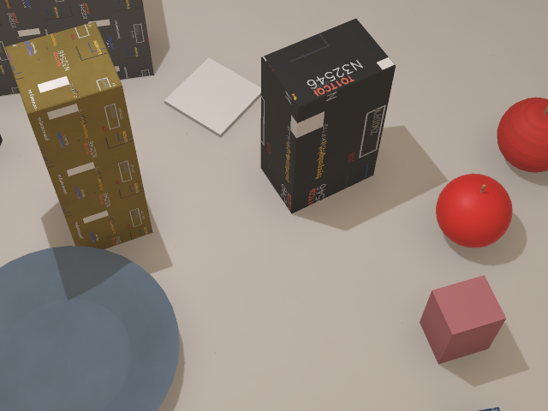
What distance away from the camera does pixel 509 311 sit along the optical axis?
0.768 metres

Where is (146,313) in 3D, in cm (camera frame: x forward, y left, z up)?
(74.6, 11.2, -9.5)

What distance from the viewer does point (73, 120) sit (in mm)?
633

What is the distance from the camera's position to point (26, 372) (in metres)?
0.725

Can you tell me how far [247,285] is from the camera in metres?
0.777

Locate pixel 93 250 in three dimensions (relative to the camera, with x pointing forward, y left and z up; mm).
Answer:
(767, 163, -41)

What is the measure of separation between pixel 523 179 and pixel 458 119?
9.4 centimetres

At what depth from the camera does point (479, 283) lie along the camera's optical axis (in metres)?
0.711

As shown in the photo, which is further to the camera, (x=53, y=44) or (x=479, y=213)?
(x=479, y=213)

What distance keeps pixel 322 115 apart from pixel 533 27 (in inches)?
14.84

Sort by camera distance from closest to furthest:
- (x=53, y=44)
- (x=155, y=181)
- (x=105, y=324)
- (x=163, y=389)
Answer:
1. (x=53, y=44)
2. (x=163, y=389)
3. (x=105, y=324)
4. (x=155, y=181)

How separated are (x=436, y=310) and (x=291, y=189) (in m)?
0.176

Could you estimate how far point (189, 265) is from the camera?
2.585 feet

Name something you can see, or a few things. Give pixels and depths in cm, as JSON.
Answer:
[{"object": "box", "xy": [323, 113], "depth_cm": 70.7}]

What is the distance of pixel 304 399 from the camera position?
72.0 cm

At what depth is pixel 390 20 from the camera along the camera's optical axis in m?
0.960

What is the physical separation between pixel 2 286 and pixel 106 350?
112 mm

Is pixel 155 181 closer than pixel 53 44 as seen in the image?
No
